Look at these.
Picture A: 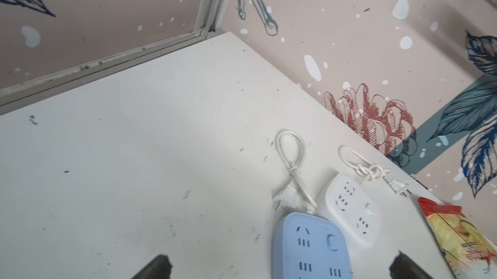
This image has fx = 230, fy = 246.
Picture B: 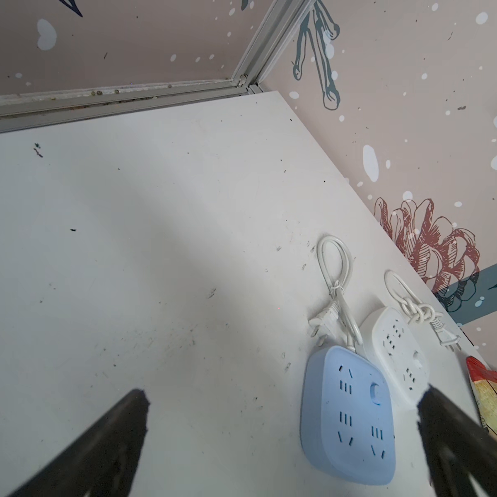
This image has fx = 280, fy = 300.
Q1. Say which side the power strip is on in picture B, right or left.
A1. right

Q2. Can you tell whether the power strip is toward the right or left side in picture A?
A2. right

